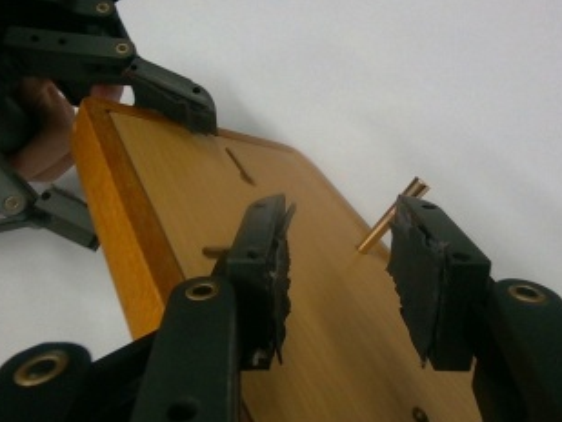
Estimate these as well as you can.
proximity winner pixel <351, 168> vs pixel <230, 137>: Pixel <230, 137>.
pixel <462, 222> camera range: 195 mm.
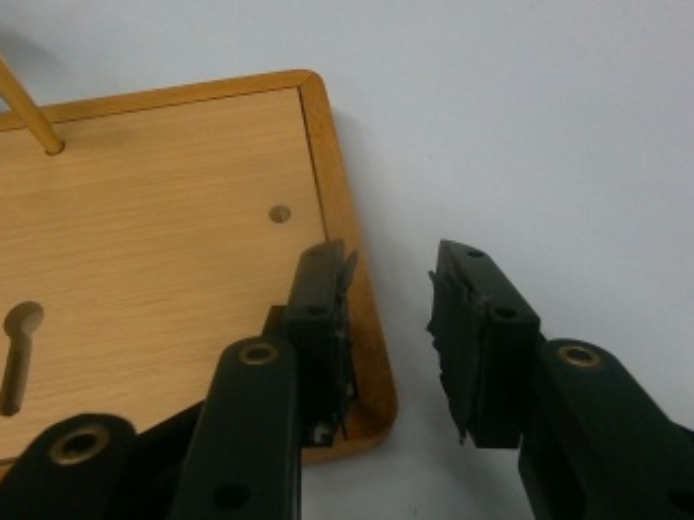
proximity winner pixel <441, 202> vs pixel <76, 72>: Pixel <441, 202>.
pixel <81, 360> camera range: 109 mm.
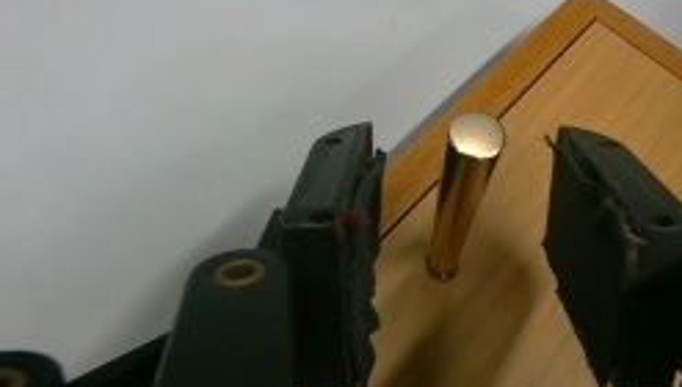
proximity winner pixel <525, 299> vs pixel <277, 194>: Pixel <525, 299>.
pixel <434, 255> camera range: 94 mm.
